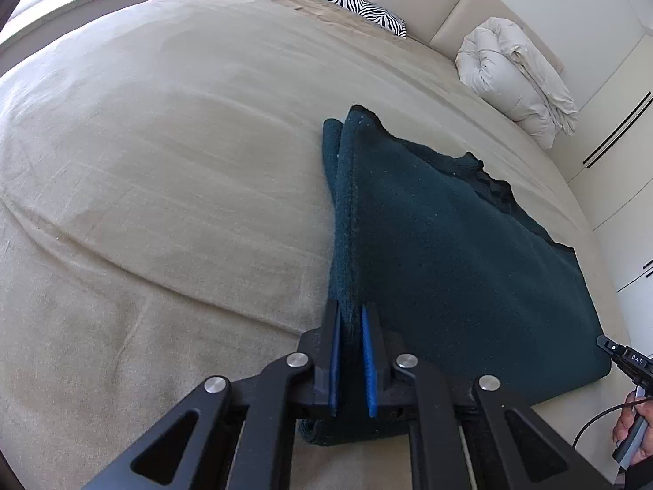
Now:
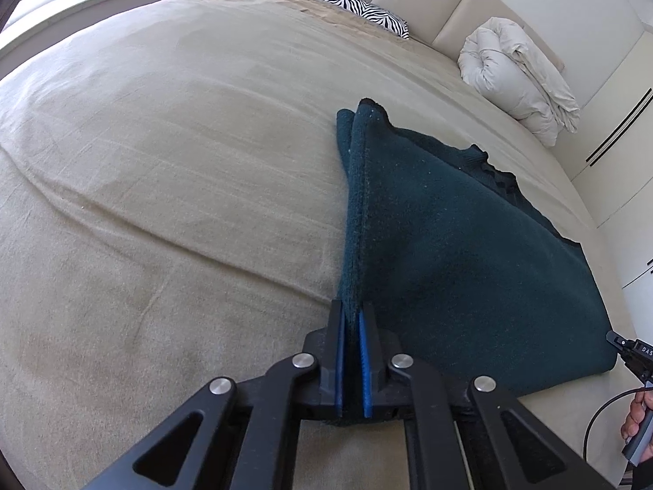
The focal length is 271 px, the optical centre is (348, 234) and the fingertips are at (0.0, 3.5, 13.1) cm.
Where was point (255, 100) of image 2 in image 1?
[236, 111]
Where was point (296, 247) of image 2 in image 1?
[273, 278]
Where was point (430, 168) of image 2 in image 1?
[421, 174]
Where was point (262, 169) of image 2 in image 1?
[238, 191]
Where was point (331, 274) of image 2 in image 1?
[310, 306]
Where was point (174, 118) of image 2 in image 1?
[149, 136]
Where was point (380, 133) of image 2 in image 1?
[369, 139]
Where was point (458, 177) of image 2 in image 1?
[450, 184]
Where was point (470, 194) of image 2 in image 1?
[462, 202]
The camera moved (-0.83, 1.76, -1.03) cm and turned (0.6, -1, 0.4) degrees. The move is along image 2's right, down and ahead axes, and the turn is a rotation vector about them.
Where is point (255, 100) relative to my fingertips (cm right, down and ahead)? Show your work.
Match in image 1: (236, 111)
Lens distortion: too large to triangulate
Depth ≈ 20.0 cm
Right of the camera ≈ -7.9 cm
Down from the camera ≈ -11.4 cm
Offset = (right, down, depth) - fingertips = (-7.9, -11.4, 20.0) - (0.0, 3.5, 13.1) = (-7.9, -14.9, 6.9) cm
Would the fingertips close on that exact spot? no
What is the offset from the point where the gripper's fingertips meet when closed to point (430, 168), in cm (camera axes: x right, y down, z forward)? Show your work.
Match in image 1: (421, 174)
Lens distortion: too large to triangulate
Depth ≈ 24.6 cm
Right of the camera ≈ 7.8 cm
Down from the camera ≈ -6.4 cm
Offset = (right, down, depth) - fingertips = (7.8, -6.4, 24.6) - (0.0, 3.5, 13.1) = (7.8, -9.9, 11.5) cm
Would the fingertips close on that exact spot? no
